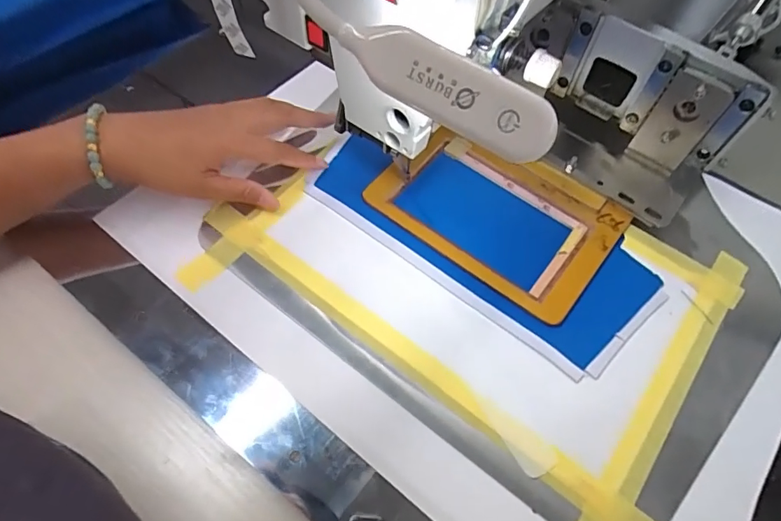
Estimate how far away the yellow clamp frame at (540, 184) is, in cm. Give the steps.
Endpoints: (393, 162), (585, 288)
Real size ≈ 19.8 cm
Apparent size = sqrt((585 - 393)^2 + (288 - 162)^2) = 230 px
Focal length ≈ 480 px
Distance from the camera = focal length * real size / apparent size = 480 * 19.8 / 230 = 41.3 cm
